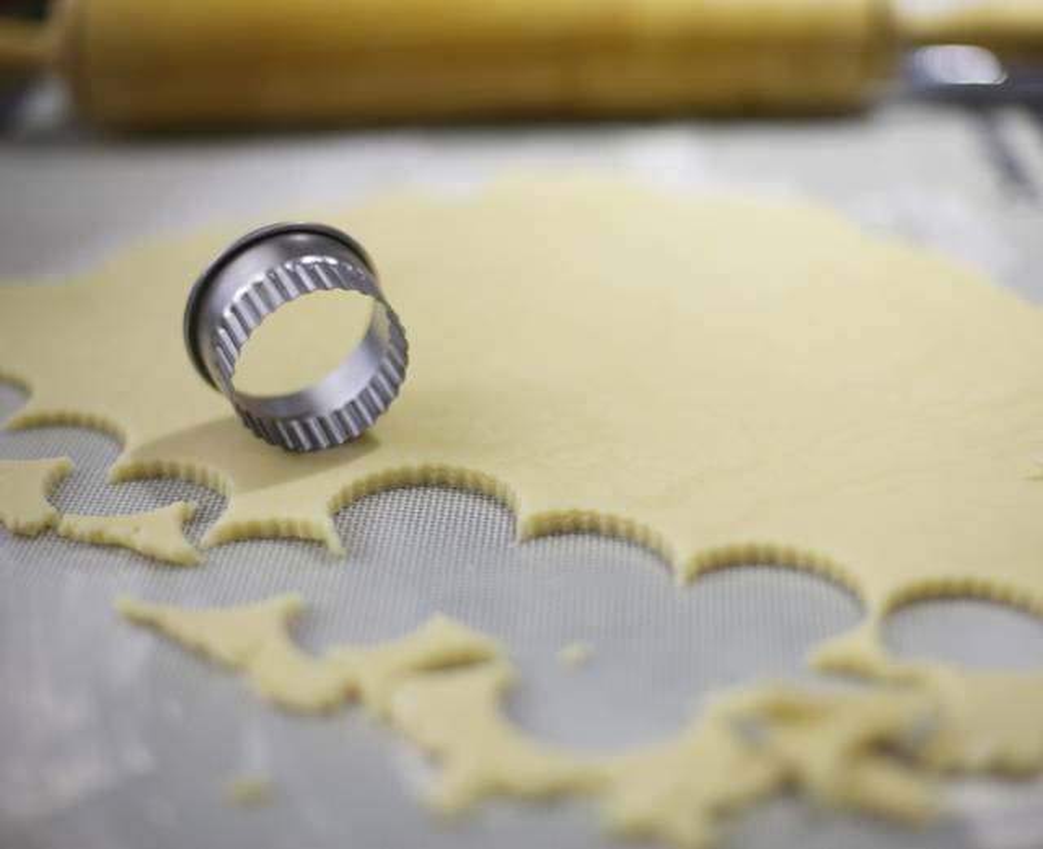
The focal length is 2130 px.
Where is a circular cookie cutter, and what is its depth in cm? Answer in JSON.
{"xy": [274, 287], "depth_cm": 57.1}
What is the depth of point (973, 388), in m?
0.61
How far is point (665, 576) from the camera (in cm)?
54.7
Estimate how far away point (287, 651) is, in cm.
51.9
